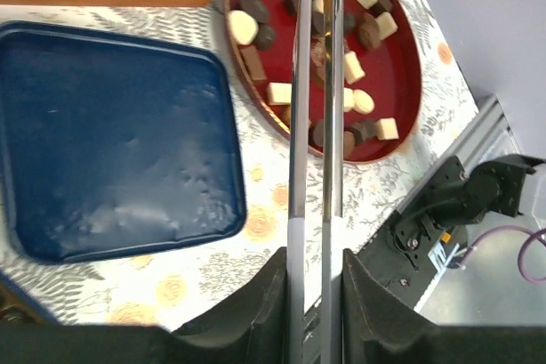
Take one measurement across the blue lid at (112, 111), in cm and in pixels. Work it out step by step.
Real size ≈ 19.1 cm
Opposite edges: (103, 32), (130, 255)
Size in the image = sqrt((130 - 103)^2 + (255 - 32)^2) = 225 px
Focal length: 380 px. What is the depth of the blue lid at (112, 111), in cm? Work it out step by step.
Distance from the camera = focal length * real size / size in the image = 380 * 19.1 / 225 = 32.3 cm
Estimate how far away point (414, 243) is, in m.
0.521
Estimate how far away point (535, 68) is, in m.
0.666
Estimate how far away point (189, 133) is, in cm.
36.0
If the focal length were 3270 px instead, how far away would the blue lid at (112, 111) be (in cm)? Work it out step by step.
Distance from the camera = focal length * real size / size in the image = 3270 * 19.1 / 225 = 277.6 cm
